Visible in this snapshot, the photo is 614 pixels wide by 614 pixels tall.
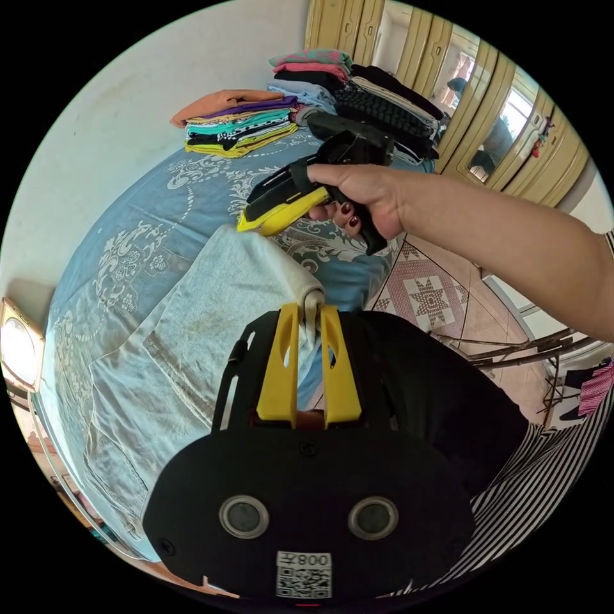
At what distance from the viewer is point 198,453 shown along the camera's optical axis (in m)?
0.042

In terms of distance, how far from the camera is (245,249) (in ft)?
1.000

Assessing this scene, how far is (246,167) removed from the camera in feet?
1.538

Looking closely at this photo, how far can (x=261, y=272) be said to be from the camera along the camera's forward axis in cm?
30.0

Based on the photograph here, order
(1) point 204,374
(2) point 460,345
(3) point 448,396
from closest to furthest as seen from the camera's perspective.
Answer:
1. (3) point 448,396
2. (1) point 204,374
3. (2) point 460,345

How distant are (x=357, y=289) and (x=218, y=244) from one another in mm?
288

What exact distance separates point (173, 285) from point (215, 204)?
25.3 centimetres

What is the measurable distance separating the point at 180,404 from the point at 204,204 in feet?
1.644

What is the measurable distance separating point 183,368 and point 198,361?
0.108ft

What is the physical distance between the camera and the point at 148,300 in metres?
0.312

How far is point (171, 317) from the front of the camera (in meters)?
0.280

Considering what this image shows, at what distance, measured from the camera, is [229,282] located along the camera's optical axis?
300mm

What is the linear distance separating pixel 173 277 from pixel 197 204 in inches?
9.69

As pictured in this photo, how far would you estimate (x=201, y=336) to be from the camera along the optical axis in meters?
0.273

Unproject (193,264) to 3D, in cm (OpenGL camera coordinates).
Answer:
(-22.8, 9.7, -30.2)

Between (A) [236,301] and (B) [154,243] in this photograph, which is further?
(B) [154,243]

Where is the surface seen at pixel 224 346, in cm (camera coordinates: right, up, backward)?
(-14.0, -5.2, -27.1)

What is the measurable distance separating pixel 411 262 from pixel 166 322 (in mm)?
1377

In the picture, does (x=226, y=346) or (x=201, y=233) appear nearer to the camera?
(x=226, y=346)

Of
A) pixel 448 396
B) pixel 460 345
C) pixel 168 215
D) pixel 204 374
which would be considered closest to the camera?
pixel 448 396

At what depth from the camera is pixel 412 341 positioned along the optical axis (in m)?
0.252

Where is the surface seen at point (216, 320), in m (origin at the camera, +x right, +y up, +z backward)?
(-0.160, -0.011, -0.283)

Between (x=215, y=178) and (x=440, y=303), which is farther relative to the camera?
(x=440, y=303)
